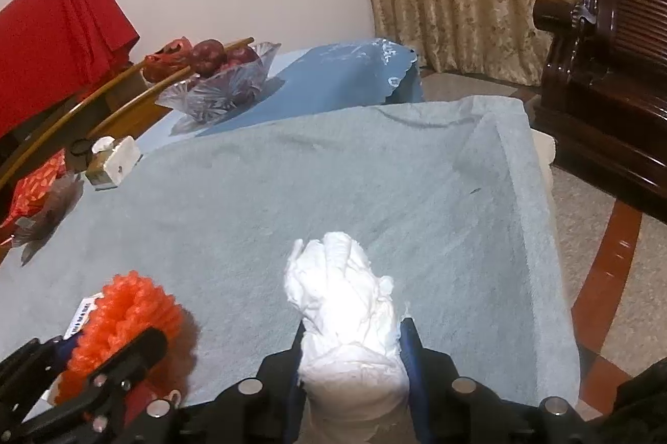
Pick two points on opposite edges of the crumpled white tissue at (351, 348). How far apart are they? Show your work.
Physical size ≈ 3.3 cm
Endpoints: (301, 357), (398, 341)
Apparent size = √((398 − 301)² + (357 − 341)²) = 98 px
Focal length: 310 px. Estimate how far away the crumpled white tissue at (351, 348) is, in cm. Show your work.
Distance from the camera = focal length × physical size / apparent size = 310 × 3.3 / 98 = 10.4 cm
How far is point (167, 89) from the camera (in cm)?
51.2
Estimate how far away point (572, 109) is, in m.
0.781
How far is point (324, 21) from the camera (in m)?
1.708
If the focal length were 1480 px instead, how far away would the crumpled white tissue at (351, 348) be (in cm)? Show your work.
Distance from the camera = focal length × physical size / apparent size = 1480 × 3.3 / 98 = 49.8 cm
